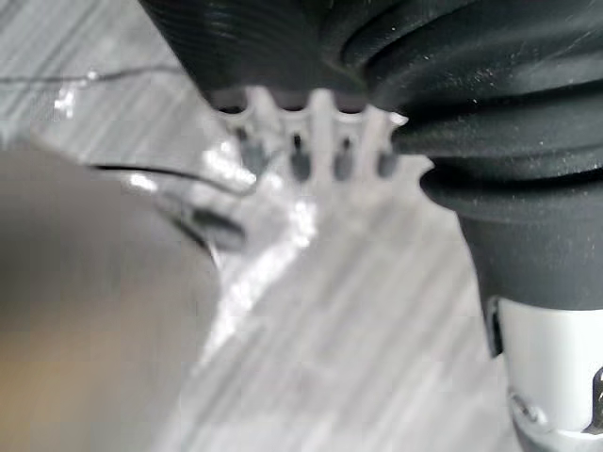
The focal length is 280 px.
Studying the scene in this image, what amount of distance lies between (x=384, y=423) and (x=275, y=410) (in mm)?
272

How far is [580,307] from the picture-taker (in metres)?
0.072

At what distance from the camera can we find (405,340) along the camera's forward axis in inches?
26.58

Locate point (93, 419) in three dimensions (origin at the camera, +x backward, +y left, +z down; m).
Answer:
(-0.113, 0.086, 0.074)

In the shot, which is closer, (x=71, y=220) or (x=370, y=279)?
(x=71, y=220)

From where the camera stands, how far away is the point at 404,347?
0.677m

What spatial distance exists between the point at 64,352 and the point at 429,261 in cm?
67.6

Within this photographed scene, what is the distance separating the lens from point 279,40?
0.064 m

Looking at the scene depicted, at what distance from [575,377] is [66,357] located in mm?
164

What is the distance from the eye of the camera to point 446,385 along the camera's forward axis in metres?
0.716

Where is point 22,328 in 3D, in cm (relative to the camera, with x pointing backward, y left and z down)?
(-9.2, 9.4, 3.1)

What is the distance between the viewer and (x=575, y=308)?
7.2 cm

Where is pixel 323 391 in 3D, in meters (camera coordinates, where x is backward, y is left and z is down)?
(-0.643, -0.030, 0.353)

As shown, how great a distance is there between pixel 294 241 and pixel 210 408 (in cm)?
39.0

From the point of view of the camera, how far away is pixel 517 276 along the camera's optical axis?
7.8cm

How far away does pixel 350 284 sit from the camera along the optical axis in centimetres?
63.3

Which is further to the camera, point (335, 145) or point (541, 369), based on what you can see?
point (335, 145)

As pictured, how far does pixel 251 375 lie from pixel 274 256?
0.259m

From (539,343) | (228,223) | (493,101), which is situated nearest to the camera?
(493,101)

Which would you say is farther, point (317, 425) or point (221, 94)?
point (317, 425)

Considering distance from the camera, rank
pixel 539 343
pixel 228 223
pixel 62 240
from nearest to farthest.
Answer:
pixel 539 343, pixel 62 240, pixel 228 223

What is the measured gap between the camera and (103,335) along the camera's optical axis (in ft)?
0.396

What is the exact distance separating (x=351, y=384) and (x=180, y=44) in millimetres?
716
